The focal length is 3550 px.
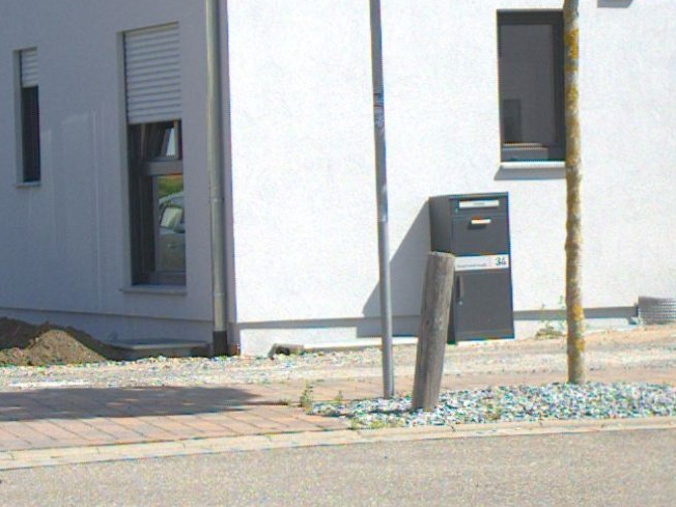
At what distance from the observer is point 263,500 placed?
15682 millimetres

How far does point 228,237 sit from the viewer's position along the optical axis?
27689 millimetres

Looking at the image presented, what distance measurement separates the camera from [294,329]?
2700 cm

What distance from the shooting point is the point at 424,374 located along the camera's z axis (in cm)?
2364

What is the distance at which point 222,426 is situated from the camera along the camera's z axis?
1906cm

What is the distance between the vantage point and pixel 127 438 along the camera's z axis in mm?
18505

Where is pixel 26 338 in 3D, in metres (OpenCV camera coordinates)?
(-2.52, 0.69, 28.76)

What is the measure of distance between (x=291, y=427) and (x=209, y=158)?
9.70 meters

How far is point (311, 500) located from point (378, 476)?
1006 millimetres

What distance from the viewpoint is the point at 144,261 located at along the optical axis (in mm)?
29676

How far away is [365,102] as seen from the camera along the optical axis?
27.2 meters

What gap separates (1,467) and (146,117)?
40.4 feet

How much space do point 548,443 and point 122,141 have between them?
1246 cm

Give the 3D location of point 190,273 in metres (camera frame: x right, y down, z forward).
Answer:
(-1.22, 0.16, 29.30)

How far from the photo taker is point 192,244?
97.2ft

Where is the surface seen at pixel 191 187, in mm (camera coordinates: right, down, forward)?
(-1229, -555, 29673)
